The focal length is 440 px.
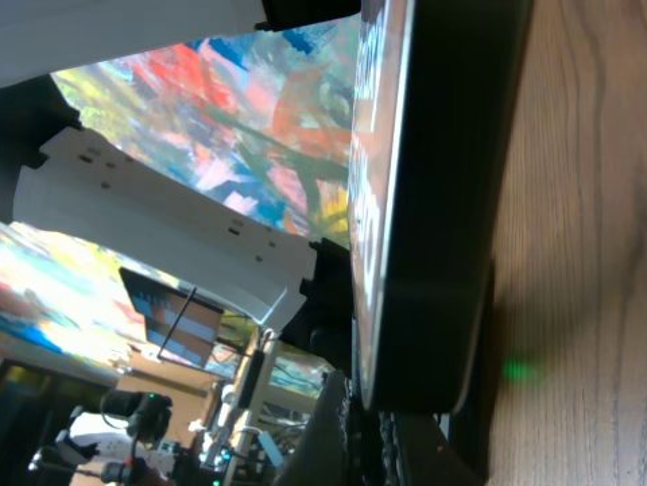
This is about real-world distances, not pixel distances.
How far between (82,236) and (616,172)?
0.369m

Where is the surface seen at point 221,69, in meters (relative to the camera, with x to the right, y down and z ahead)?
(-0.210, -0.362, 0.927)

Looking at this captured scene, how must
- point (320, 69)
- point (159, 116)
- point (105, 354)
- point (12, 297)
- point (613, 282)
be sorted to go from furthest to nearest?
point (105, 354)
point (12, 297)
point (159, 116)
point (320, 69)
point (613, 282)

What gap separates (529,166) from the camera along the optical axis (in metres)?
0.404

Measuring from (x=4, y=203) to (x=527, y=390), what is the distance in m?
0.366

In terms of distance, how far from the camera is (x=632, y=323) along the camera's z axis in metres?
0.238

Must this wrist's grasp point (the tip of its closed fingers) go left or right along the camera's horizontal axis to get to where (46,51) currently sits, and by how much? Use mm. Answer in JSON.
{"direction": "left", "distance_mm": 148}

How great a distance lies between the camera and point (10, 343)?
395.7cm

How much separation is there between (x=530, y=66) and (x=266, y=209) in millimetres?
931

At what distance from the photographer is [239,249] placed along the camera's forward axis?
314mm

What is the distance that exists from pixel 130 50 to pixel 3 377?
501.3 cm

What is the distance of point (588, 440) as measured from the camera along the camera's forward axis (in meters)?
0.240

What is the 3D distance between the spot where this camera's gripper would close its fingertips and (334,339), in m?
0.234

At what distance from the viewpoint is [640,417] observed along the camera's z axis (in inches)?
8.47

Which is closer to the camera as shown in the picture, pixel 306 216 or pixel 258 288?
pixel 258 288

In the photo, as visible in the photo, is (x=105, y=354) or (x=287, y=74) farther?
(x=105, y=354)

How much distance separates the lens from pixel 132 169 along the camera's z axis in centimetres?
30.6

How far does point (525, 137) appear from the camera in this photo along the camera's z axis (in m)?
0.429

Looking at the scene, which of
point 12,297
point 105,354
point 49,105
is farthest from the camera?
point 105,354

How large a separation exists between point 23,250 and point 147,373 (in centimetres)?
153.4

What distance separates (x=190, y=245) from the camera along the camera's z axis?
0.303 meters

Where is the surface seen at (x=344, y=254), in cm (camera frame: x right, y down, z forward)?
(1.8, 1.0, 37.0)

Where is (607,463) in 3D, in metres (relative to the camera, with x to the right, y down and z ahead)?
(0.153, 0.119, 0.224)

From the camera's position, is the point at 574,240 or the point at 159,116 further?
the point at 159,116

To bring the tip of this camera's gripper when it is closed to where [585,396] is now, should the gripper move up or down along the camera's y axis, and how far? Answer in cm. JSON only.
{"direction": "down", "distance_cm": 5.9}

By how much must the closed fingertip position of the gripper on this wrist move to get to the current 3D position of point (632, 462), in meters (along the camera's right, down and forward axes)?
(0.151, 0.078, 0.116)

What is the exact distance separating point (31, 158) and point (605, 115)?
1.314 ft
